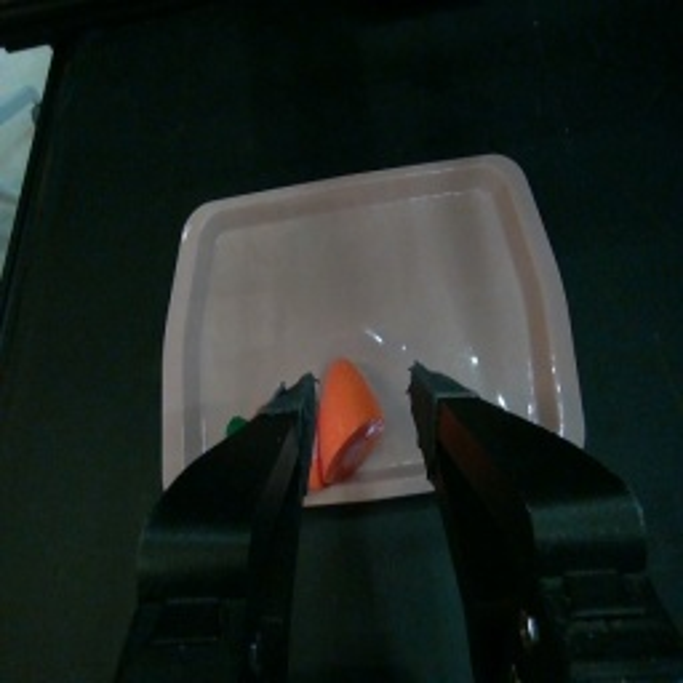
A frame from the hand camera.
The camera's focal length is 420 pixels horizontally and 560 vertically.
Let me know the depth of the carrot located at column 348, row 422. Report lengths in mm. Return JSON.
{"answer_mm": 191}
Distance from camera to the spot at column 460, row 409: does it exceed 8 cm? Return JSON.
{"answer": true}
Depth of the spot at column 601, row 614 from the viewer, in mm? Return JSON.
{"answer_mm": 67}
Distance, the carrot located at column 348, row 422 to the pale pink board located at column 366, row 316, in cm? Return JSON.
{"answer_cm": 6.4}
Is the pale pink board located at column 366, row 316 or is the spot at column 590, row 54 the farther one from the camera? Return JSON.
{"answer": "spot at column 590, row 54"}
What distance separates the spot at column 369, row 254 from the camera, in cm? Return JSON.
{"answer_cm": 25.5}
